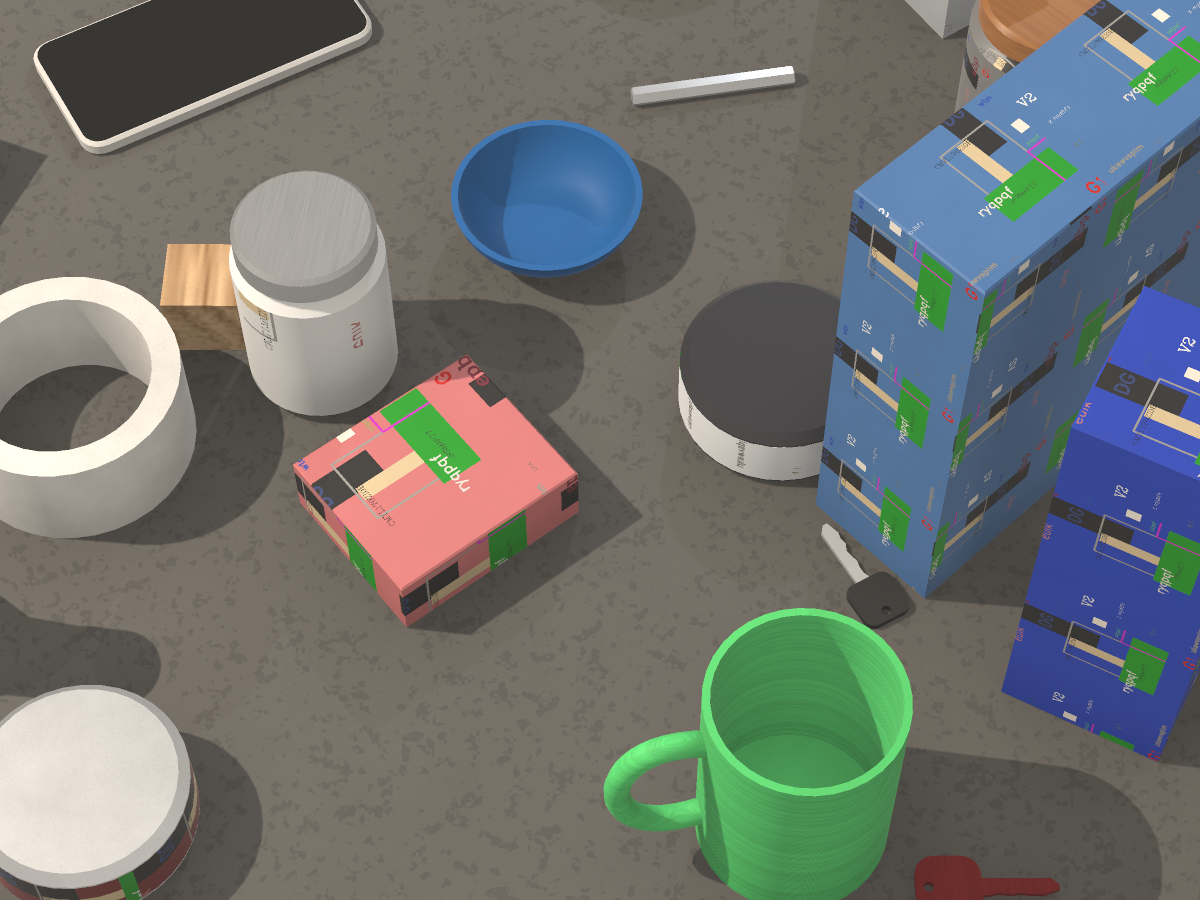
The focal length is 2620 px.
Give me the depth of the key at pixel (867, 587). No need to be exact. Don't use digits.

one thousand seventy-two millimetres

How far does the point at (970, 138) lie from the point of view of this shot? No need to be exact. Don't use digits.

nine hundred thirty-two millimetres

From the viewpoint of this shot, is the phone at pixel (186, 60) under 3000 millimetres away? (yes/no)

yes

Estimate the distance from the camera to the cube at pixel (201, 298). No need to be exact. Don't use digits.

one thousand one hundred sixteen millimetres

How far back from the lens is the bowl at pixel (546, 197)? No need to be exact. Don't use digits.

one thousand one hundred eighty-one millimetres

